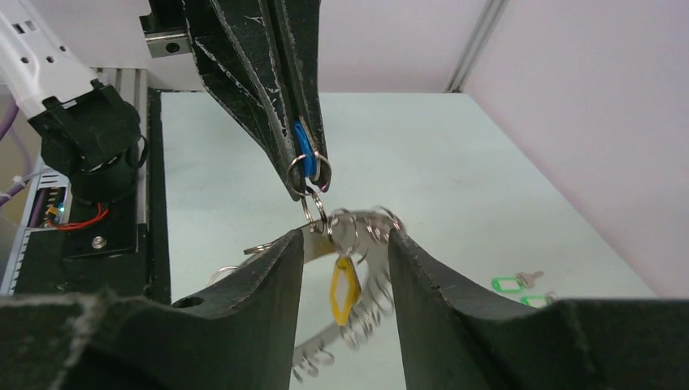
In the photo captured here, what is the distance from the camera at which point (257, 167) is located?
54.9cm

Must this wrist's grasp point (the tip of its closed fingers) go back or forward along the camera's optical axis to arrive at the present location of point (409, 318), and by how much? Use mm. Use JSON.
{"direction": "back", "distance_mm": 56}

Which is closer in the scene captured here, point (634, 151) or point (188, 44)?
point (188, 44)

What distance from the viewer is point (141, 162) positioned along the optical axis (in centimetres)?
47.5

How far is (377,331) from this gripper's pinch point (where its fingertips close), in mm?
303

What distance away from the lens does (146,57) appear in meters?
0.639

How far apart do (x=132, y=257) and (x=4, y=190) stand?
19.0 cm

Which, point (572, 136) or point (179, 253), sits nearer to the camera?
point (179, 253)

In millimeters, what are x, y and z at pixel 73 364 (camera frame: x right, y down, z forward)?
(-24, 15, 31)

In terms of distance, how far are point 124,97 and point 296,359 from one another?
518mm

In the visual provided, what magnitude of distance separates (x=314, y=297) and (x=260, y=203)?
0.163 m

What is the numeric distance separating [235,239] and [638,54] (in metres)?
0.680

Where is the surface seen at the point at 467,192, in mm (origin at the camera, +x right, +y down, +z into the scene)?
(216, -8, 627)

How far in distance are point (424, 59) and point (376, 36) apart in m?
0.153

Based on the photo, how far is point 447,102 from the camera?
836 millimetres

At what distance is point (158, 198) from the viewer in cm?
47.4

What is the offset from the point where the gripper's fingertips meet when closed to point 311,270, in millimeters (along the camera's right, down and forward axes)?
(-45, 78, 301)

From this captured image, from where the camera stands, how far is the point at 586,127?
64.0cm

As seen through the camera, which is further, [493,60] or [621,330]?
[493,60]

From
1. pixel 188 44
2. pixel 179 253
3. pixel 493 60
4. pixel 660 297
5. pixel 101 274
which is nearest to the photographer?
pixel 188 44

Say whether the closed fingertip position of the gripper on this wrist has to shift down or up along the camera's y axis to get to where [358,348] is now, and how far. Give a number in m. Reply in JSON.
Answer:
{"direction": "down", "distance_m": 0.156}

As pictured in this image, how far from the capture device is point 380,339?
1.339 ft

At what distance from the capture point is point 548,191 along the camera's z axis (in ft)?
2.250

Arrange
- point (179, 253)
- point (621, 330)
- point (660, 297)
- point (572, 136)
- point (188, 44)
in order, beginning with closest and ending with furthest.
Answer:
point (621, 330) < point (188, 44) < point (179, 253) < point (660, 297) < point (572, 136)

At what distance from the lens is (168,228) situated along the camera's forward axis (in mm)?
444

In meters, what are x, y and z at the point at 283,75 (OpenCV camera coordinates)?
(-0.023, -0.044, 0.126)

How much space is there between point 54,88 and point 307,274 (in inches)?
12.73
